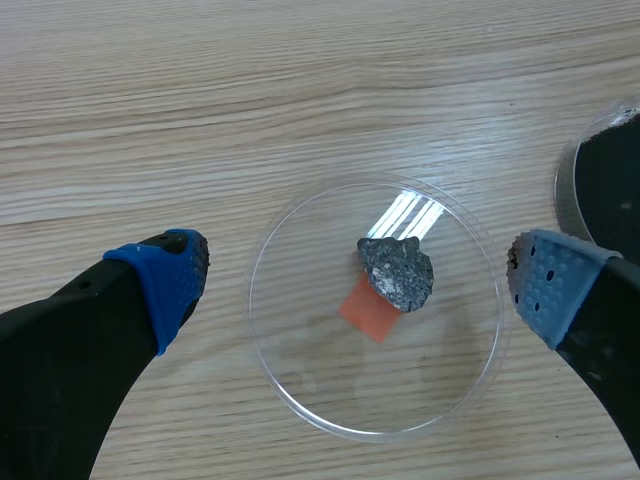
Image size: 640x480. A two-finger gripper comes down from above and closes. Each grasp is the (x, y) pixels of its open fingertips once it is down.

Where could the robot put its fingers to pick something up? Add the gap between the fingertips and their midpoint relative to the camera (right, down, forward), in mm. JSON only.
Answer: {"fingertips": [[391, 185], [405, 375]], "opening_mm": 71, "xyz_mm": [27, 10, 145]}

